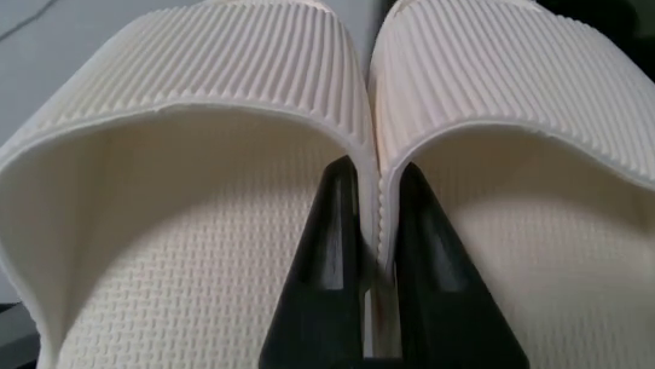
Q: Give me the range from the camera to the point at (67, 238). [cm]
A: The point at (67, 238) sits about 16.1 cm away.
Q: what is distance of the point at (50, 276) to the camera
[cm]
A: That's 14.7 cm.
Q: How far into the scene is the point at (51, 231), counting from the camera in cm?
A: 15.9 cm, roughly.
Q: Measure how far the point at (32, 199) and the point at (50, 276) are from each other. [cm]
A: Best guess: 2.9 cm.
